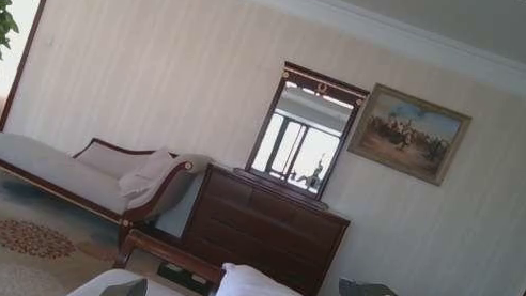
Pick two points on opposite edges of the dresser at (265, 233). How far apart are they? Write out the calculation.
Physical span ≈ 112.8 cm
Opposite edges: (196, 203), (330, 262)
Span in pixels = √((330 − 196)² + (262 − 203)²) = 146 px
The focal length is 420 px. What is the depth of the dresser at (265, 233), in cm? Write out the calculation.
Depth = focal length × physical span / span in pixels = 420 × 112.8 / 146 = 324.5 cm
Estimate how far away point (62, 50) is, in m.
3.932
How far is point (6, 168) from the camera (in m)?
3.359
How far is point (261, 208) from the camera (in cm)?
325.6
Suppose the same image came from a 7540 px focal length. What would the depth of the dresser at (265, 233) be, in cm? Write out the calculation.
Depth = focal length × physical span / span in pixels = 7540 × 112.8 / 146 = 5825.4 cm
